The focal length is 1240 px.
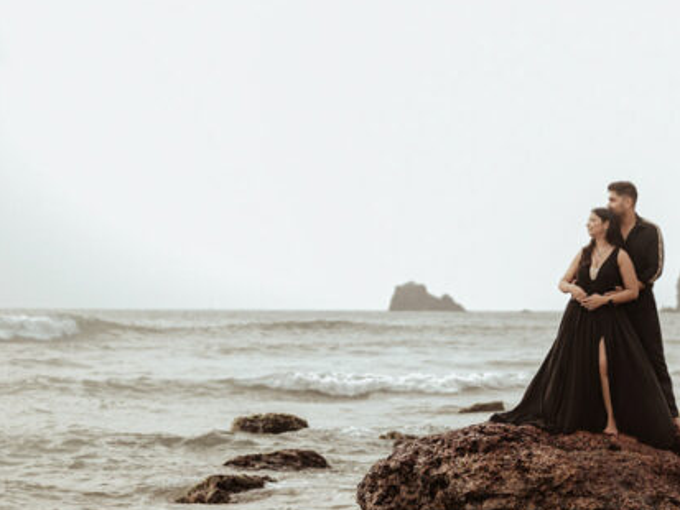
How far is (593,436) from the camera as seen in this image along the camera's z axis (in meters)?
9.06

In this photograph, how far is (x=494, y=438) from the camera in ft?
29.5

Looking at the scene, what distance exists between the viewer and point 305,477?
13.3 meters

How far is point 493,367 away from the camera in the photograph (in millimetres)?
34784

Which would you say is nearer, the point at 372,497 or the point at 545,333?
the point at 372,497

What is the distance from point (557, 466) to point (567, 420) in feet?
2.22

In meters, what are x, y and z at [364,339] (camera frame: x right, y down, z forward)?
(1.02, 3.31, 48.63)

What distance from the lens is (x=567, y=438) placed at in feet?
29.7

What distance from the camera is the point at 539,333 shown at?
6116 cm

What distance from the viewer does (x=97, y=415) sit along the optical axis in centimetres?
1963

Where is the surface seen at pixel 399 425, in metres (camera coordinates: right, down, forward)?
(0.95, 2.67, 19.53)

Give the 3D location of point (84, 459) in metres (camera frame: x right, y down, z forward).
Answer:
(-2.78, 2.27, 14.40)

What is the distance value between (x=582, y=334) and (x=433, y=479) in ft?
4.98

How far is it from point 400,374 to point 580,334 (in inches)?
888

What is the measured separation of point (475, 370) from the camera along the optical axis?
33.3m

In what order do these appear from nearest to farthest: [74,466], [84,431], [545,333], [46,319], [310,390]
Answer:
[74,466] < [84,431] < [310,390] < [46,319] < [545,333]

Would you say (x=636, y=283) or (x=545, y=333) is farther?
(x=545, y=333)

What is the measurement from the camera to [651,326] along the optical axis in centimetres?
937

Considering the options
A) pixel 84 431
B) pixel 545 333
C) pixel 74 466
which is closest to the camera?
pixel 74 466

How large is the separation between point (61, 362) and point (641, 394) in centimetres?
2483

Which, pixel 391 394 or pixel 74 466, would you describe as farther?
pixel 391 394

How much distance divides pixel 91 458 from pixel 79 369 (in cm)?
1533

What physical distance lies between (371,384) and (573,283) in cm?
1870
